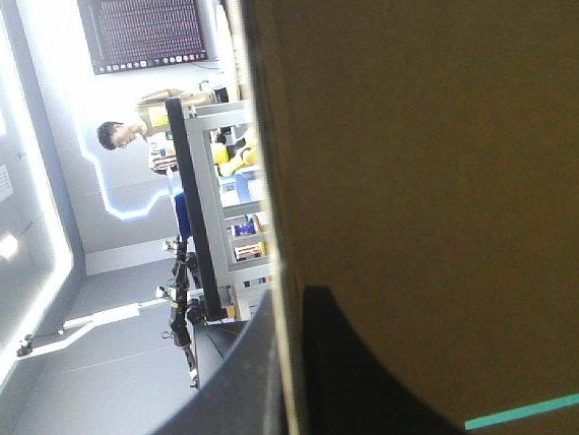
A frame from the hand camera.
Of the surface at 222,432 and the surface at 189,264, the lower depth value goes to the surface at 222,432.
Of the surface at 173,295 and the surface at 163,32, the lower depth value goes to the surface at 173,295.
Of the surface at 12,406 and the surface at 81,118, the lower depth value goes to the surface at 12,406.
